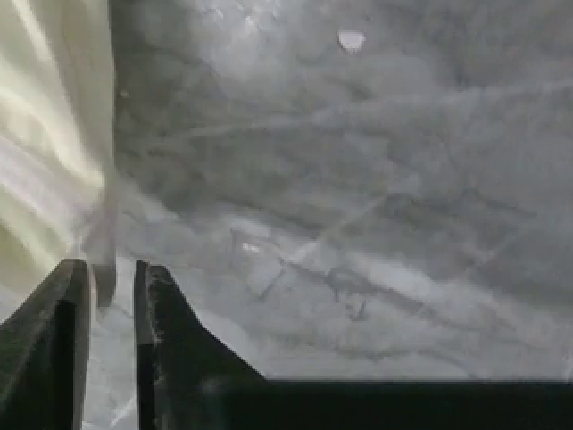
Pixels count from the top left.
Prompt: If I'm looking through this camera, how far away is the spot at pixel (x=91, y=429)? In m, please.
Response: 0.220 m

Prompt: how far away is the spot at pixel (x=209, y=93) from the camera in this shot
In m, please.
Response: 0.152 m

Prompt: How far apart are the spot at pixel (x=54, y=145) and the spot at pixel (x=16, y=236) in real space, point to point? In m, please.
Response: 0.026 m

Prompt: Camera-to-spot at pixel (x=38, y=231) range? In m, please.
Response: 0.150 m

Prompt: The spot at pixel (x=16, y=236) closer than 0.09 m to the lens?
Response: No

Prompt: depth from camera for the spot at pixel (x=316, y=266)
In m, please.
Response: 0.167 m

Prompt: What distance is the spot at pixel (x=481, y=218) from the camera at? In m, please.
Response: 0.151 m

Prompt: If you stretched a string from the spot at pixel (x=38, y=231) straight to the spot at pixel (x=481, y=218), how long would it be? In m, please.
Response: 0.085 m

